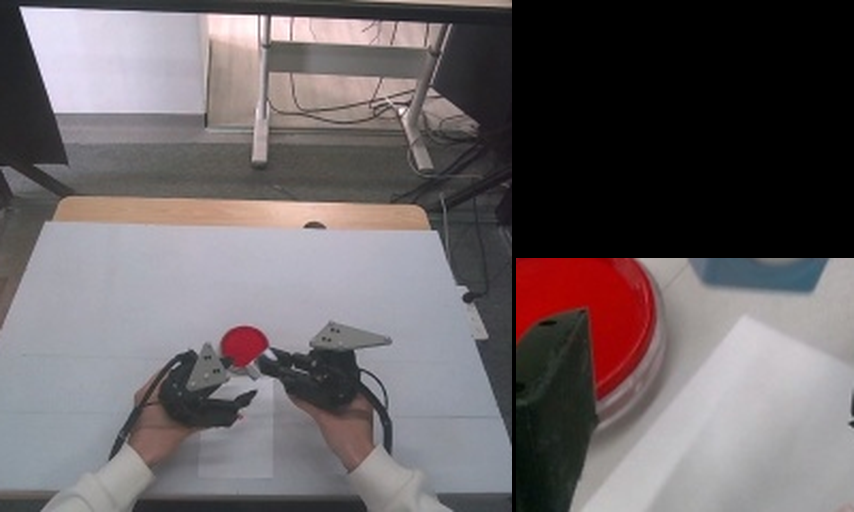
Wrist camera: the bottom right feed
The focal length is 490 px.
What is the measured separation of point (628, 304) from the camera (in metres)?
0.161

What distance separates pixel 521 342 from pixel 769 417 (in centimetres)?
8.1

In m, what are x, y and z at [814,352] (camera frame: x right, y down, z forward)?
(0.043, -0.011, 0.162)

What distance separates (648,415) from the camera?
153 millimetres

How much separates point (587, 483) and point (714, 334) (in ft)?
0.215

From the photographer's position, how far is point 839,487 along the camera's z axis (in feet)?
0.447

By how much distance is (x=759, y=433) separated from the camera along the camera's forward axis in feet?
0.483

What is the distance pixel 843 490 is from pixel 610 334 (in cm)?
8.4

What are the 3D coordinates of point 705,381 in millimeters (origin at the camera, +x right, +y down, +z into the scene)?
(7, -1, 158)

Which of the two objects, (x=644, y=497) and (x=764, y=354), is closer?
(x=644, y=497)

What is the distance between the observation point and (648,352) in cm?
15.3

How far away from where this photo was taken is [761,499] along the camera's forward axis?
0.447 ft

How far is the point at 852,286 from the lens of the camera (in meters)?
0.176

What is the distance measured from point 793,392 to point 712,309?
1.71 inches

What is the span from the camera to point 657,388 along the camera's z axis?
0.520 feet

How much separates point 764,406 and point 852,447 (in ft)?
0.094

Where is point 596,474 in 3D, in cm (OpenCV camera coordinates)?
(-2.6, 2.6, 14.4)

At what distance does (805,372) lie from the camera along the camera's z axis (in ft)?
0.517

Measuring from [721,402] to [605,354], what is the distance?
0.126ft
